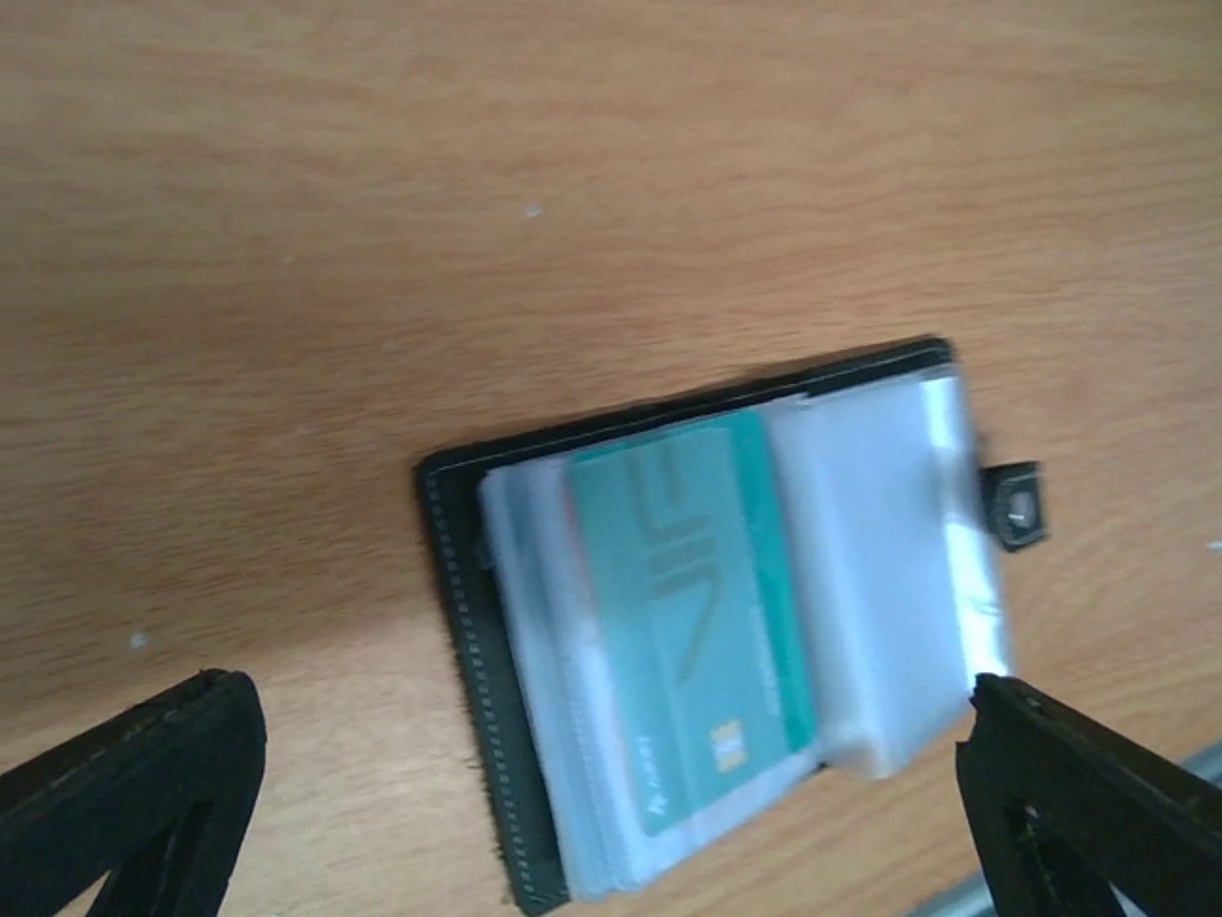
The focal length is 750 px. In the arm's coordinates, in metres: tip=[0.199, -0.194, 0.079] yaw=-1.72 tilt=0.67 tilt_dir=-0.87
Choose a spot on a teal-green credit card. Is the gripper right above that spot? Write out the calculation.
Teal-green credit card: at (680, 526)
Spot straight below the gripper: (466, 625)
Error right in the picture ≈ 0.046 m
Error up in the picture ≈ 0.019 m
Picture right, in the arm's axes = (cos(yaw), sin(yaw)) = (cos(-1.72), sin(-1.72)) = (-0.149, -0.989)
Picture up, in the arm's axes = (-sin(yaw), cos(yaw)) = (0.989, -0.149)
Move = error right × picture right + error up × picture up = 0.046 × (-0.149, -0.989) + 0.019 × (0.989, -0.149) = (0.012, -0.048) m
Target = tip + move = (0.199, -0.194) + (0.012, -0.048) = (0.211, -0.242) m
Length of the move = √(0.012² + (-0.048)²) = 0.049 m
Lined up (within 0.02 m)? 0.049 ≥ 0.02, so no
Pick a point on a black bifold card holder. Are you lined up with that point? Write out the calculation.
Black bifold card holder: at (808, 520)
Spot straight below the gripper: (466, 625)
Error right in the picture ≈ 0.083 m
Error up in the picture ≈ 0.020 m
Picture right, in the arm's axes = (cos(yaw), sin(yaw)) = (cos(-1.72), sin(-1.72)) = (-0.149, -0.989)
Picture up, in the arm's axes = (-sin(yaw), cos(yaw)) = (0.989, -0.149)
Move = error right × picture right + error up × picture up = 0.083 × (-0.149, -0.989) + 0.020 × (0.989, -0.149) = (0.007, -0.085) m
Target = tip + move = (0.199, -0.194) + (0.007, -0.085) = (0.206, -0.279) m
Length of the move = √(0.007² + (-0.085)²) = 0.085 m
Lined up (within 0.02 m)? 0.085 ≥ 0.02, so no
